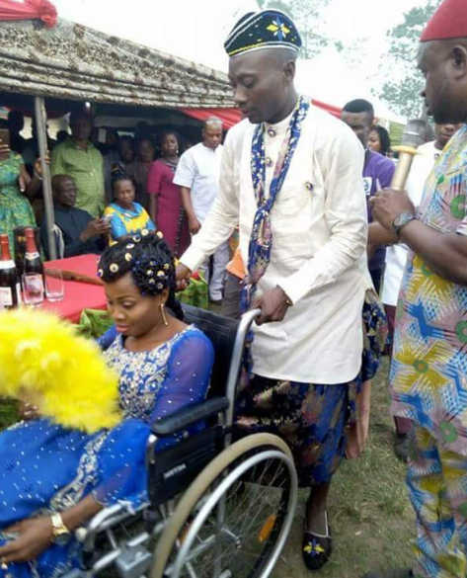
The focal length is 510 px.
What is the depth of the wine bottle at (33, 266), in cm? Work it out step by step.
Edge pixels: (32, 228), (32, 303)
Physical size ~ 39.3 cm
Apparent size = 303 - 228 = 75 px
Distance from the camera = focal length * physical size / apparent size = 510 * 39.3 / 75 = 267.2 cm
